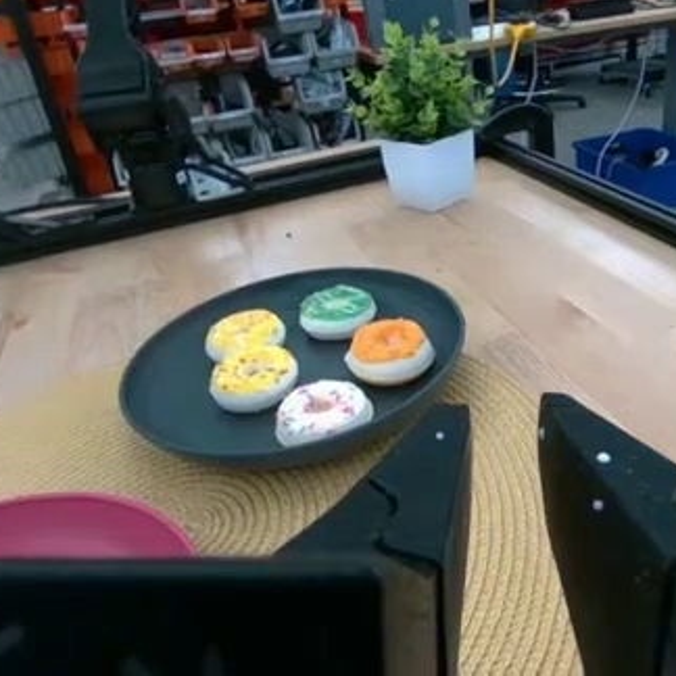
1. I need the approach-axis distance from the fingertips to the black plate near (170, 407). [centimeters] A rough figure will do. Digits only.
23
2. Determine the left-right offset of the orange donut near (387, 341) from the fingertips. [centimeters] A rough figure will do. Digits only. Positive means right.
-4
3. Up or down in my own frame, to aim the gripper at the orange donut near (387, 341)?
down
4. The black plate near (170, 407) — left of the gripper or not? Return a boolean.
true
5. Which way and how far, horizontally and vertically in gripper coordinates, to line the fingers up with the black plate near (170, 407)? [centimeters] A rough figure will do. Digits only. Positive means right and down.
-16, 13
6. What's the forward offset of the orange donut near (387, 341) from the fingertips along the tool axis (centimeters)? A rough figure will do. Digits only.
25
